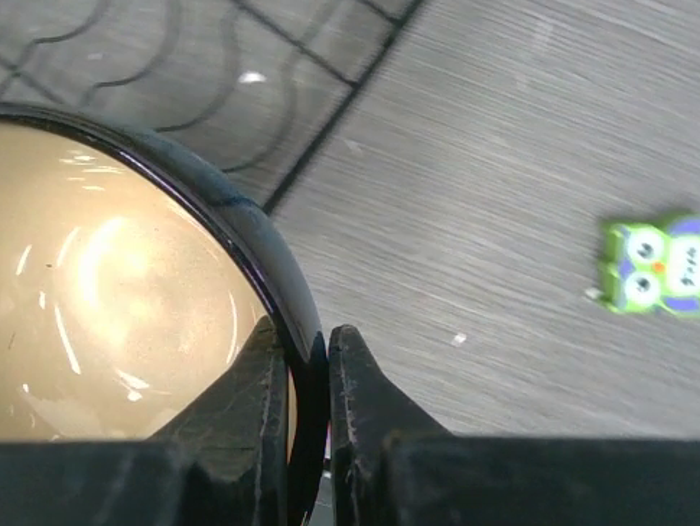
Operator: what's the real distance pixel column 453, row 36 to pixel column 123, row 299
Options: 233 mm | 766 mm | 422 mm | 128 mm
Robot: 233 mm
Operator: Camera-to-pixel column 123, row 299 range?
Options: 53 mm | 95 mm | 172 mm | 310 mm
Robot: 172 mm
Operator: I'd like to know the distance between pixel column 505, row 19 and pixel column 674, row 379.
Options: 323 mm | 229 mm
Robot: 229 mm
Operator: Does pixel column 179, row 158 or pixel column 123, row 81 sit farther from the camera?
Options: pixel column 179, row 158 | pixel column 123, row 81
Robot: pixel column 123, row 81
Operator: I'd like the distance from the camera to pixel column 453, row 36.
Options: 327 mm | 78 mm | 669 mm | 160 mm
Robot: 327 mm
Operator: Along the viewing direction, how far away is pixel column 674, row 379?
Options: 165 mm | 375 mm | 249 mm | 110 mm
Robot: 375 mm
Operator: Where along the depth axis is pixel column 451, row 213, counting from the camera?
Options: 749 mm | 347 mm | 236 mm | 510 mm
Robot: 347 mm
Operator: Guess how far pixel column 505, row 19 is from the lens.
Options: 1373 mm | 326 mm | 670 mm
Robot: 326 mm
